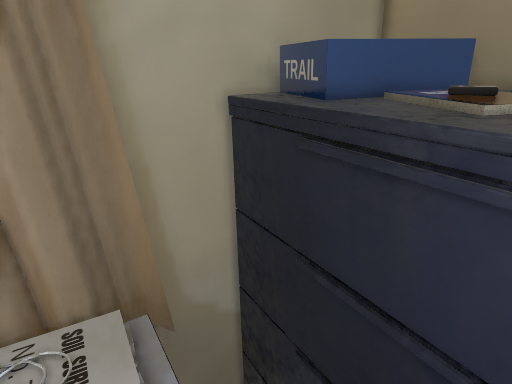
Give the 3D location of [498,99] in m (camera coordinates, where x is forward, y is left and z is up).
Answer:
(0.431, -0.301, 0.115)

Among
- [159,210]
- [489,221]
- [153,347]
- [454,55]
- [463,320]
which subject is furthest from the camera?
[159,210]

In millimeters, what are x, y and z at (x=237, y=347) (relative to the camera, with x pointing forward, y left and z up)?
(1005, 54, -450)

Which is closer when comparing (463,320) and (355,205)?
(463,320)

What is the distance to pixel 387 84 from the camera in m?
0.611

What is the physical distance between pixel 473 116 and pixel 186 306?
73.9 cm

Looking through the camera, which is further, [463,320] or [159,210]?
[159,210]

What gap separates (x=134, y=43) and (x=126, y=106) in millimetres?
115

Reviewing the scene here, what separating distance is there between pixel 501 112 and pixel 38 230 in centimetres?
66.4

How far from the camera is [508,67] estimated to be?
2.310ft

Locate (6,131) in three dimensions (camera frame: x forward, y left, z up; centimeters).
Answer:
(49.9, 35.9, 8.7)

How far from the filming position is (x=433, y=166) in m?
0.358

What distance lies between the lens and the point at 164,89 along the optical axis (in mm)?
691

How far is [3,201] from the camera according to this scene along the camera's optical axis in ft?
1.780

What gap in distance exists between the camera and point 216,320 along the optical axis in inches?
36.80

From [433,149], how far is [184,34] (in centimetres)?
53.0

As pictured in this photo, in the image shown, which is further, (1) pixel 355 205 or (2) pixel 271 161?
(2) pixel 271 161

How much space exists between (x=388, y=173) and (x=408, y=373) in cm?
25.9

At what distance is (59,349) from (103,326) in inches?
2.72

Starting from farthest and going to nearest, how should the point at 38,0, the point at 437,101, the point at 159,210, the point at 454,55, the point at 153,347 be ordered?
the point at 159,210
the point at 454,55
the point at 153,347
the point at 38,0
the point at 437,101

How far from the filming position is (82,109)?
1.936ft

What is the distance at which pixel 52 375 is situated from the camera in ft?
1.626

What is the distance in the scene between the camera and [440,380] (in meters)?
0.400
